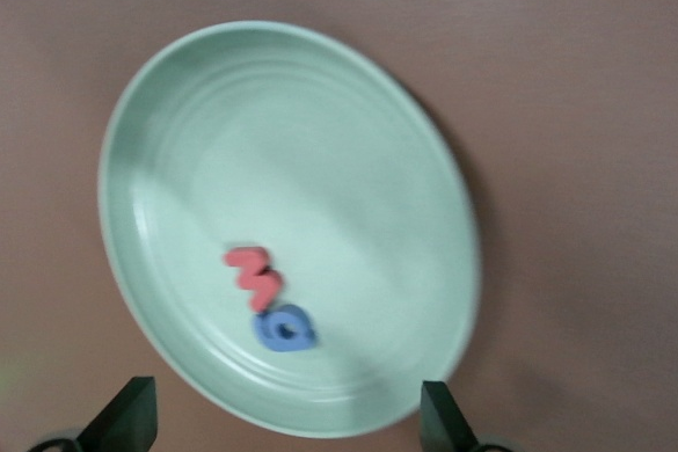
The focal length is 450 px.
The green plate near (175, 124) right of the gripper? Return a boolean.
False
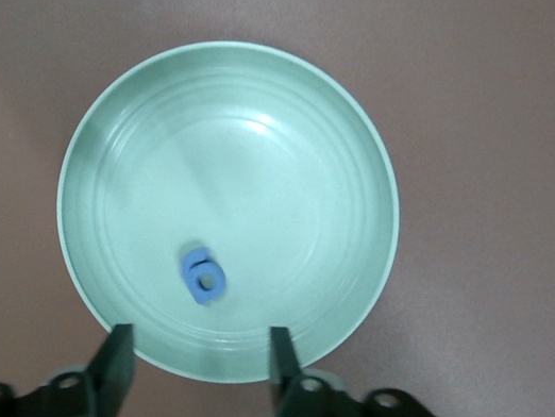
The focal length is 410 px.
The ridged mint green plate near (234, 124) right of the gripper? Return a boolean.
True
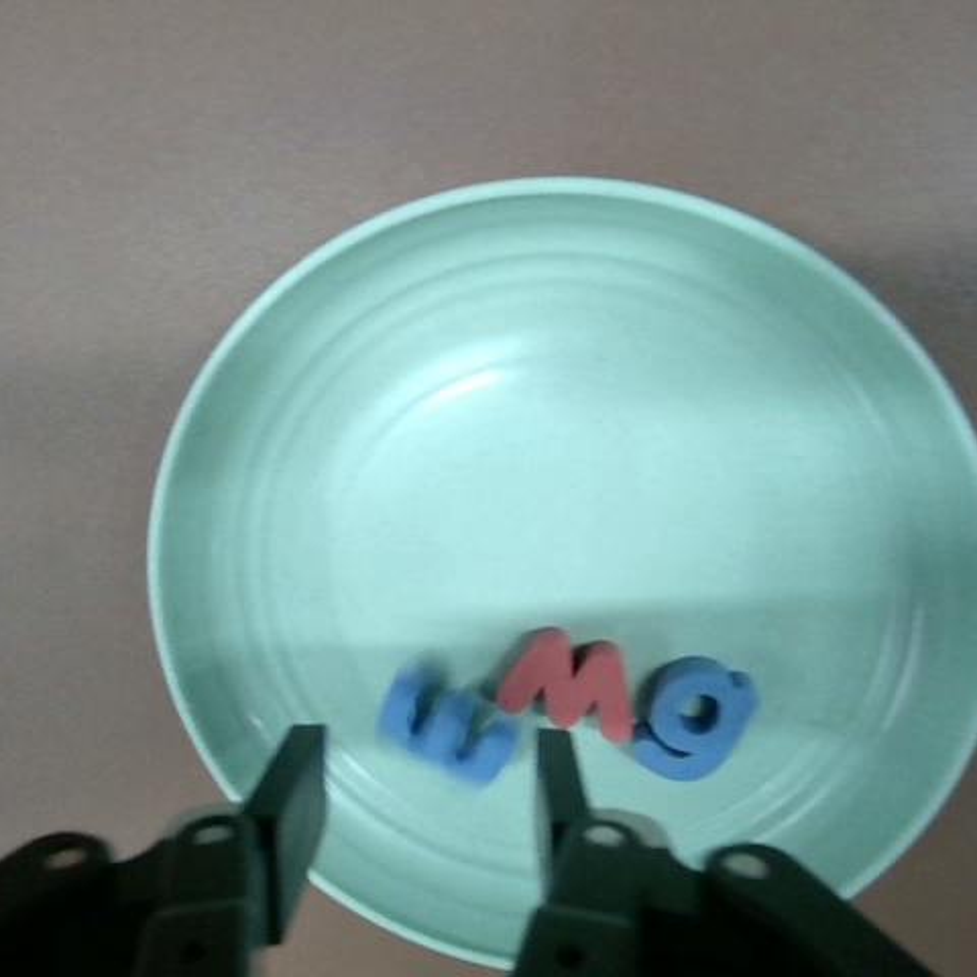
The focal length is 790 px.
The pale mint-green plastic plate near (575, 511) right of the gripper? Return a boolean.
True
